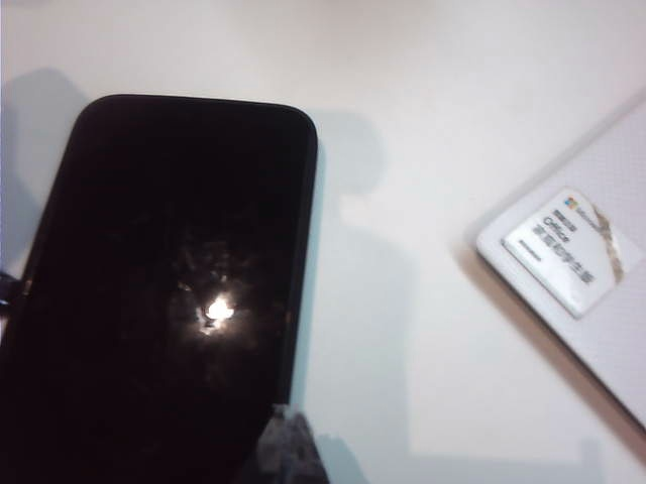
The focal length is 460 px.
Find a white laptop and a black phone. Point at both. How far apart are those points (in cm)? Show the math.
White laptop: at (575, 292), depth ≈ 13.0 cm
Black phone: at (163, 304), depth ≈ 12.9 cm
Offset across the image ≈ 11.6 cm
Depth offset = 13.0 − 12.9 = 0.1 cm
Total distance = √(offset across the image² + depth offset²) = √(11.6² + 0.1²) = 11.6 cm
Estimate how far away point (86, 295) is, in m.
0.130
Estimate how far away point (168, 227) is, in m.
0.137
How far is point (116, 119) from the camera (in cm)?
15.0
